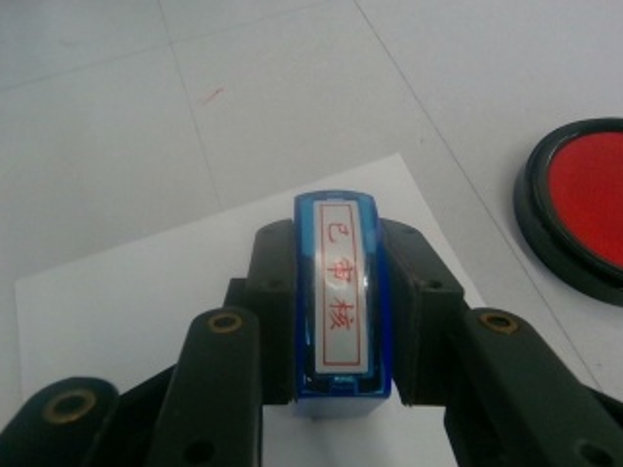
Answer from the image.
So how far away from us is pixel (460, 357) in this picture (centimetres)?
7.1cm.
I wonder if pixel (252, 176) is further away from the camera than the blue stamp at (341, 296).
yes
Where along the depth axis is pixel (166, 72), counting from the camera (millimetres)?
Approximately 190mm.
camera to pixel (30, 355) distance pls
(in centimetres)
Roughly 13.6cm from the viewpoint.
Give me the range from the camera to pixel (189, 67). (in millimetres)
Estimated at 192mm.
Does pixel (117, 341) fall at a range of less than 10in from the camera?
yes
